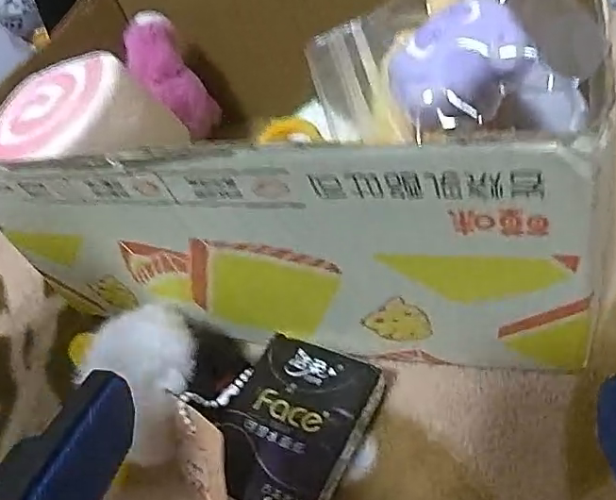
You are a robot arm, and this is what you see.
Of the black tissue pack at pixel [301, 431] and the cardboard box at pixel [311, 237], the one with the larger depth is the black tissue pack.
From the viewpoint of this photo, the spot at pixel [364, 287] is 6.9 inches away.
From where the picture was taken, the spot at pixel [472, 310] is about 6.7 inches away.
